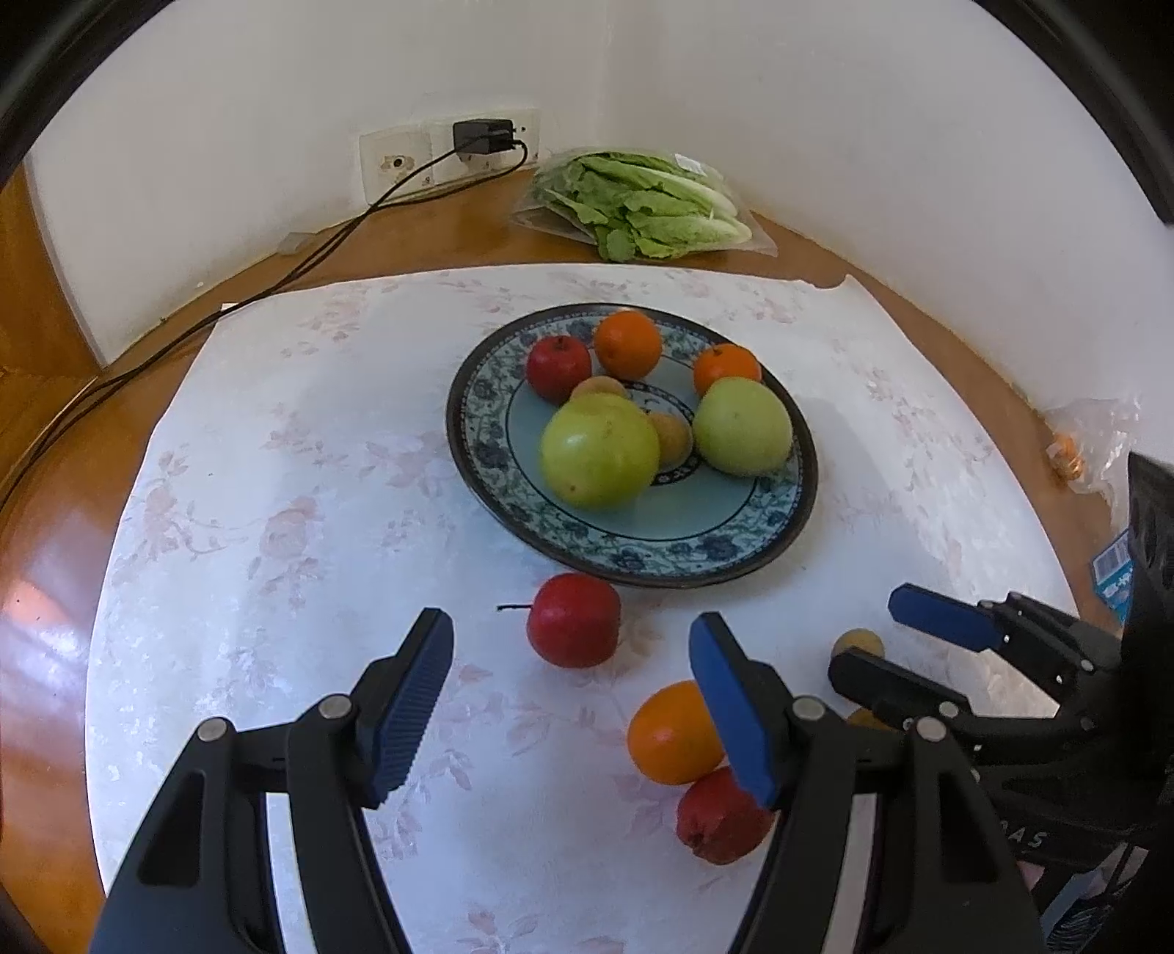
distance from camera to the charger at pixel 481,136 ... 0.36 m
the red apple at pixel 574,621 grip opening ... 0.03 m
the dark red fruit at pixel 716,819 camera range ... 0.10 m
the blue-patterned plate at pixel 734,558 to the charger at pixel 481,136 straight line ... 0.48 m
